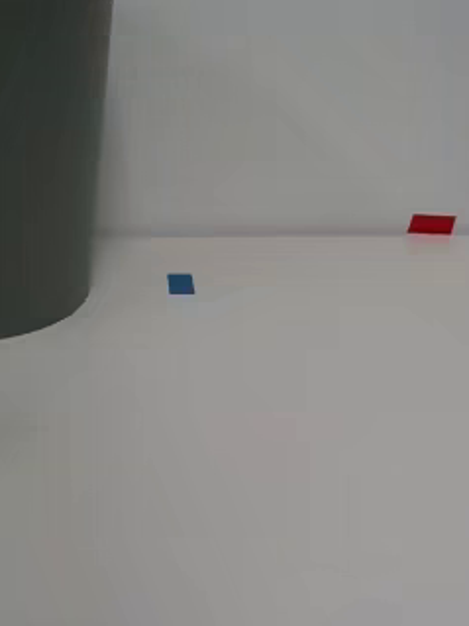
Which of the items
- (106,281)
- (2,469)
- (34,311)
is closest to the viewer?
(2,469)

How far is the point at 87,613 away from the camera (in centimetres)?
29.5

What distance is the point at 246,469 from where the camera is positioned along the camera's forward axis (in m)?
0.382

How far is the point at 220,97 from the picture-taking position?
631mm

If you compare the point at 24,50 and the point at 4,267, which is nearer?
the point at 24,50

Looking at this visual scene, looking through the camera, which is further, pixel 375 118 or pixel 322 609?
pixel 375 118

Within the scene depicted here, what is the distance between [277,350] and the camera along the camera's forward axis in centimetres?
49.7

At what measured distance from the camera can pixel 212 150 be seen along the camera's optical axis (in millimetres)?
652

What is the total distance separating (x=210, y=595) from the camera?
0.307 metres

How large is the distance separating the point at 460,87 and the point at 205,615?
1.687ft

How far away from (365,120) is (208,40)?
15.1 centimetres

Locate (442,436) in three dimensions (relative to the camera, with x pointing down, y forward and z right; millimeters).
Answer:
(67, 419, 112)

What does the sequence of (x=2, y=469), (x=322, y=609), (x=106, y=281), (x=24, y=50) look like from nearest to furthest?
(x=322, y=609) < (x=2, y=469) < (x=24, y=50) < (x=106, y=281)

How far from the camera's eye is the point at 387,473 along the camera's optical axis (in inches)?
15.14

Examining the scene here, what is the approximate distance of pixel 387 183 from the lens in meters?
0.689

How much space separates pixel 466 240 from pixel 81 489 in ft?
1.558

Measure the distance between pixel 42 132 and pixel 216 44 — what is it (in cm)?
22.3

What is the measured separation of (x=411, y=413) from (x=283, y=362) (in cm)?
8.7

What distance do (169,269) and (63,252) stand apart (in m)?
0.126

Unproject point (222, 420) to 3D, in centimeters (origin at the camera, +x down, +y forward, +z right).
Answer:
(5.8, 42.1, -0.6)

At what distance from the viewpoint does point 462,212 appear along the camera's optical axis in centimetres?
71.3

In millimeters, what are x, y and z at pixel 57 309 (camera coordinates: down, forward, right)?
(-3, 512, -117)

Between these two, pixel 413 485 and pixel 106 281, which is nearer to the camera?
pixel 413 485
